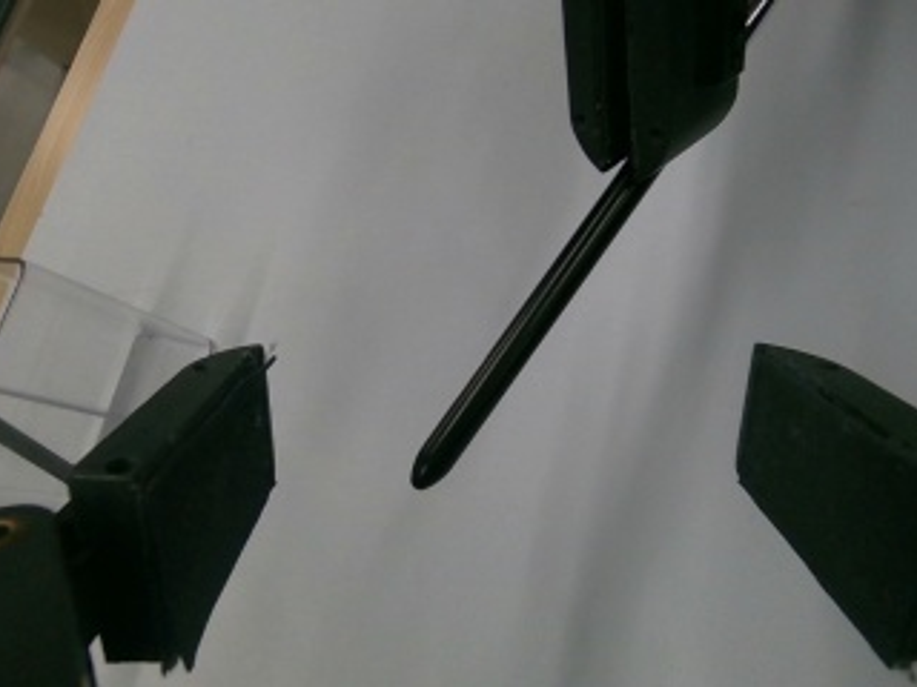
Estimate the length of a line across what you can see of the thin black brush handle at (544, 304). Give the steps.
Actual size ~ 7.7 cm
Edge pixels: (416, 487), (636, 176)
Size in pixels = sqrt((636 - 416)**2 + (487 - 176)**2) = 381 px
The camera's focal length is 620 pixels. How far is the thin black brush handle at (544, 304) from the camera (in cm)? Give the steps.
Depth = focal length * actual size / size in pixels = 620 * 7.7 / 381 = 12.5 cm
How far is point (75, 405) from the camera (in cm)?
22.3
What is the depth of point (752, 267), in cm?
18.3
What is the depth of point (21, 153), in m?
1.806
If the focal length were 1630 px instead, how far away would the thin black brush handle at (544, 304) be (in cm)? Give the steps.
Depth = focal length * actual size / size in pixels = 1630 * 7.7 / 381 = 32.9 cm
